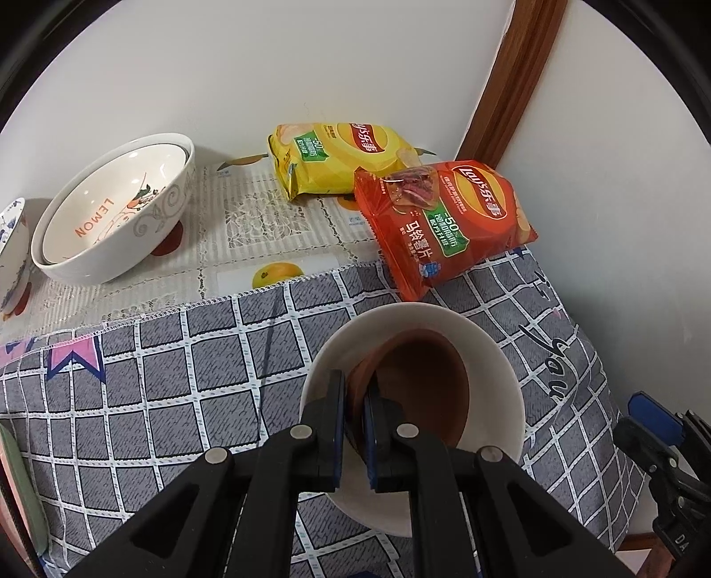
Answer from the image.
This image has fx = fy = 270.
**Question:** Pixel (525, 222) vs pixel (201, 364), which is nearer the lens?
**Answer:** Pixel (201, 364)

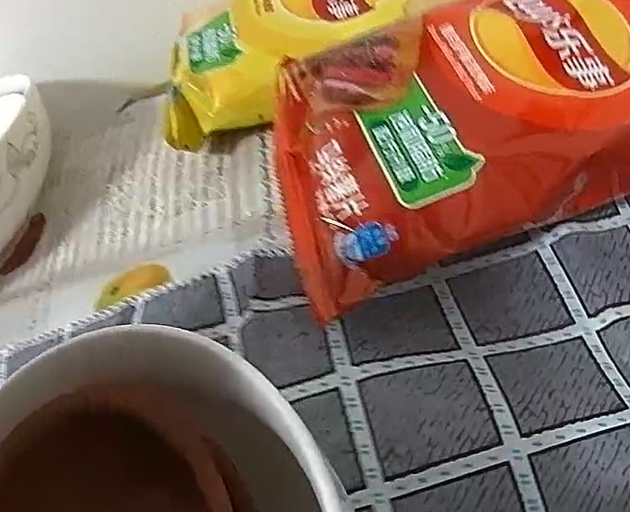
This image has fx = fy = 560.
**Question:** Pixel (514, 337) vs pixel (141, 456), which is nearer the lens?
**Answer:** Pixel (141, 456)

